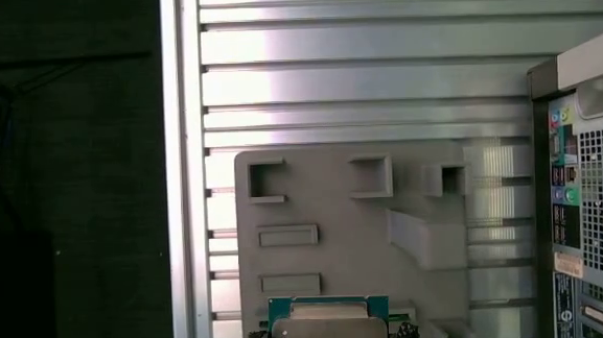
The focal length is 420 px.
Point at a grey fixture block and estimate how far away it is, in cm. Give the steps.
Position in the image: (436, 243)
Edges: (421, 267), (430, 221)
Size in the image = √((430 - 421)² + (267 - 221)²) = 47 px
Actual size ≈ 2.9 cm
Depth = focal length · actual size / size in the image = 420 · 2.9 / 47 = 25.9 cm
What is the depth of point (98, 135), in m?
1.213
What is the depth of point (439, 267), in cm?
25.3
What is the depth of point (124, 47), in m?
1.206
